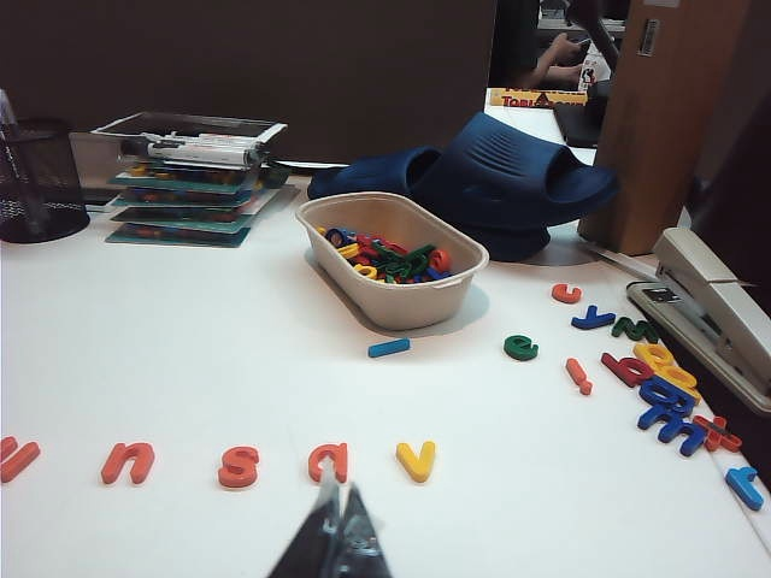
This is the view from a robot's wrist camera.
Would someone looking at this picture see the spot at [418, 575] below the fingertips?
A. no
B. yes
B.
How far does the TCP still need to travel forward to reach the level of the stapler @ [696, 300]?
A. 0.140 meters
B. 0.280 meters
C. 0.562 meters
B.
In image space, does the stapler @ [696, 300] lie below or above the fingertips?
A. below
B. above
B.
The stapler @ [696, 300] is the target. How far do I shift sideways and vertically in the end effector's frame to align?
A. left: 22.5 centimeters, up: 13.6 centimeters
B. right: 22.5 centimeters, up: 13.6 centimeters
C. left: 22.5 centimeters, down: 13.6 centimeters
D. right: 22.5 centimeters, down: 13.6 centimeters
D.
